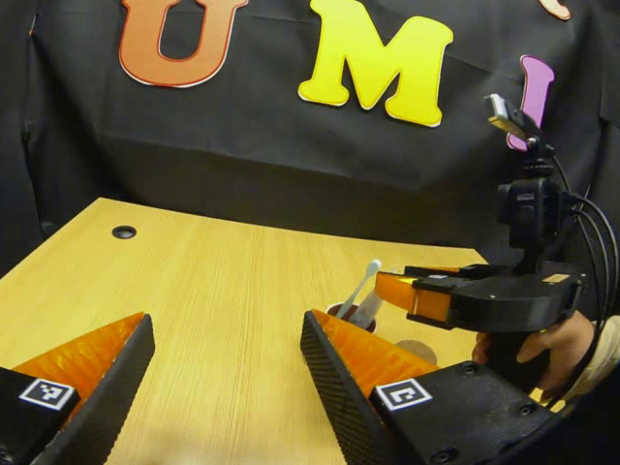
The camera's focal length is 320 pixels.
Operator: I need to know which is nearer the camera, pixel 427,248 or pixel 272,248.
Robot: Pixel 272,248.
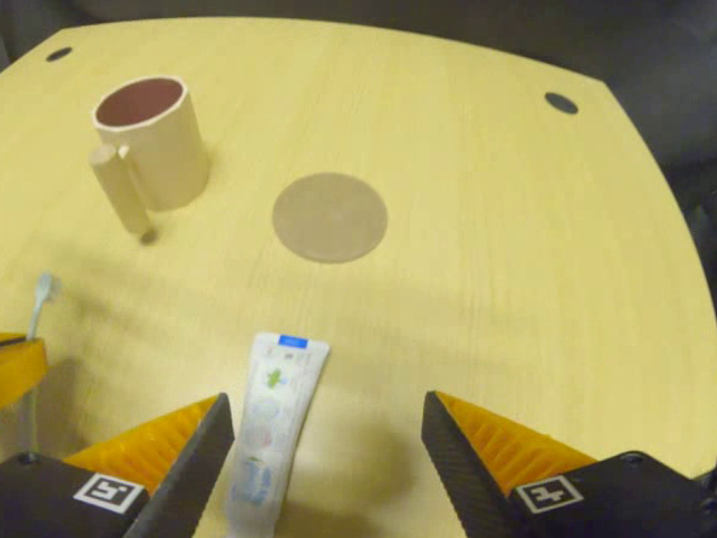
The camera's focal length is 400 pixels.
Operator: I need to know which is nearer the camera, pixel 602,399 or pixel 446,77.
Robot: Pixel 602,399.
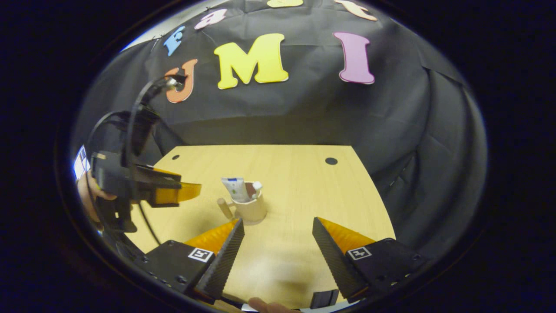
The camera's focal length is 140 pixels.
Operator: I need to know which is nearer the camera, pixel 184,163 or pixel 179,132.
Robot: Pixel 184,163.
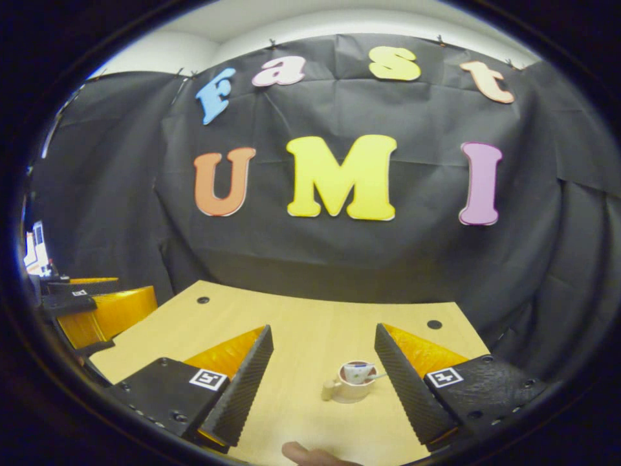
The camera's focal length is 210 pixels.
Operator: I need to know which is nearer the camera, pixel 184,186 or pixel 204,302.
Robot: Pixel 204,302.
